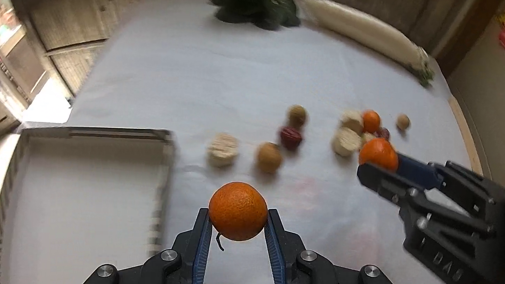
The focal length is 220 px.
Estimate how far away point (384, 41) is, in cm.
30.5
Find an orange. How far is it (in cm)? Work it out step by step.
Pixel: (236, 207)
Edges: (218, 189), (257, 234)
Span in the image = √((257 − 218)² + (234 − 189)²) = 60 px
Actual span ≈ 3.1 cm
Depth = focal length × actual span ÷ span in the image = 220 × 3.1 ÷ 60 = 11.4 cm
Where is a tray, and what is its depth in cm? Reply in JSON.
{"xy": [83, 196], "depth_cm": 18.0}
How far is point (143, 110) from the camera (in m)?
0.229
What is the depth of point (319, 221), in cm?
19.3
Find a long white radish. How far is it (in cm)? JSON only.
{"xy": [343, 19], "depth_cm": 30.4}
